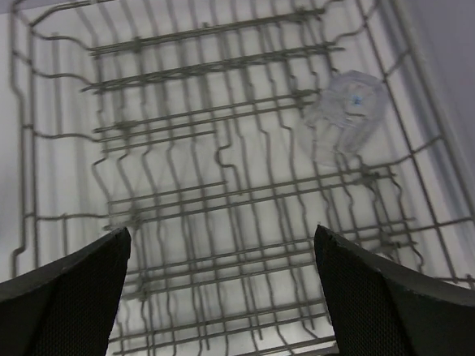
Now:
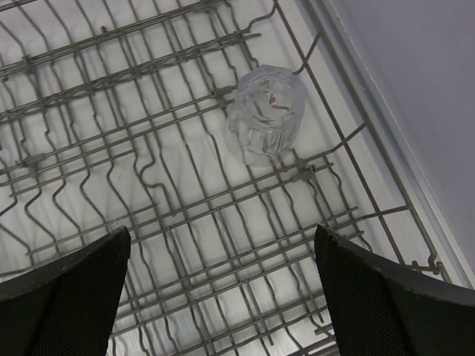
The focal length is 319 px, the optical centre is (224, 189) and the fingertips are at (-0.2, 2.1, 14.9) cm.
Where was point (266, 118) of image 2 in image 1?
[350, 115]
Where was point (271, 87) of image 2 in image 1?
[357, 91]
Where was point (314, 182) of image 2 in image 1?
[375, 189]
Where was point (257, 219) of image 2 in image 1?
[316, 212]
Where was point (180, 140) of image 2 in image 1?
[256, 130]
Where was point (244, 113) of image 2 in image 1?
[330, 109]
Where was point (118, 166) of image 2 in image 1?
[197, 143]
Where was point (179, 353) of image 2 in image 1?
[225, 319]
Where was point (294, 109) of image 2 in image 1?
[372, 115]
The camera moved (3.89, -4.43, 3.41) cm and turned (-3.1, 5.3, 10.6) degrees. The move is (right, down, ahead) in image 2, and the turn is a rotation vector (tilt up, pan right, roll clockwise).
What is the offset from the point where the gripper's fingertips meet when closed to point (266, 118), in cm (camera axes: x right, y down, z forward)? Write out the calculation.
Same point in image 1: (350, 115)
Lens distortion: small
Corrected for the turn = (350, 115) rotated by (3.1, -5.3, -10.6) degrees = (302, 80)
Parallax in y = 80 - 118 = -38 px
Pixels from centre = 80 - 189 = -109 px
Depth = (focal length * move down - pixels from centre * move ahead) / parallax = (319 * (-4.43) - (-109) * 3.41) / (-38) = (-1413.17 - (-371.69)) / (-38) = -1041.48 / (-38) = 27.4 cm
Right of the camera = (x - centre x) * depth / focal length = (266 - 224) * 27.4 / 319 = 3.6 cm
Down from the camera = (y - centre y) * depth / focal length = (118 - 189) * 27.4 / 319 = -6.1 cm
From the fingertips = (right, down, depth) - fingertips = (3.6, -6.1, 27.4) - (-0.2, 2.1, 14.9) = (3.8, -8.2, 12.5) cm
Between the fingers? no
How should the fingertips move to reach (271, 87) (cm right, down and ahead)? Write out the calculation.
Same point in image 1: (357, 91)
Lens distortion: small
Corrected for the turn = (357, 91) rotated by (3.1, -5.3, -10.6) degrees = (305, 55)
Parallax in x = 305 - 271 = 34 px
Pixels from centre = 305 - 224 = 81 px
Depth = (focal length * move right - pixels from centre * move ahead) / parallax = (319 * 3.89 - 81 * 3.41) / 34 = (1240.91 - 276.21) / 34 = 964.7 / 34 = 28.4 cm
Right of the camera = (x - centre x) * depth / focal length = (271 - 224) * 28.4 / 319 = 4.2 cm
Down from the camera = (y - centre y) * depth / focal length = (87 - 189) * 28.4 / 319 = -9.1 cm
From the fingertips = (right, down, depth) - fingertips = (4.2, -9.1, 28.4) - (-0.2, 2.1, 14.9) = (4.4, -11.2, 13.5) cm
Between the fingers? no
